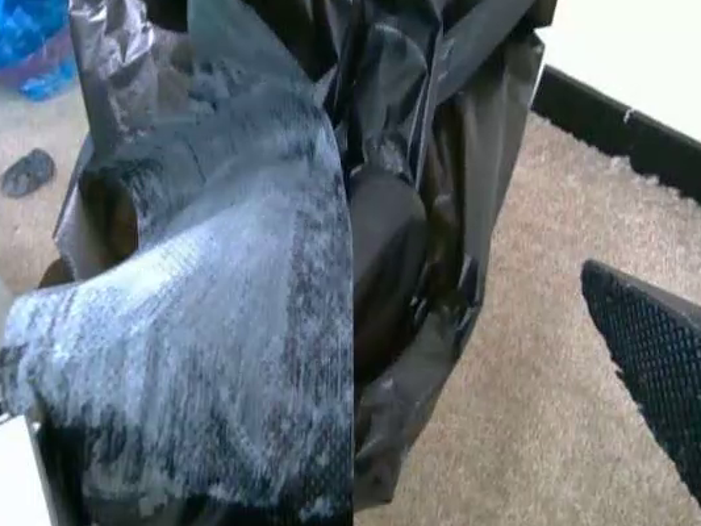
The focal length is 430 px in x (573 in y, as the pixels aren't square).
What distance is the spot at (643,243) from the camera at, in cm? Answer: 46.9 cm.
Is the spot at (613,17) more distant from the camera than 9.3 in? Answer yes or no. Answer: Yes.
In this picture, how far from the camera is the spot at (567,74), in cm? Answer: 54.3 cm.
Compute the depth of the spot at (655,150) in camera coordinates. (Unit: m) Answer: 0.502 m.
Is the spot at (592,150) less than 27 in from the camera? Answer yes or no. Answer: Yes.
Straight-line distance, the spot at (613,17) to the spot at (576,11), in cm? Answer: 4.0 cm.
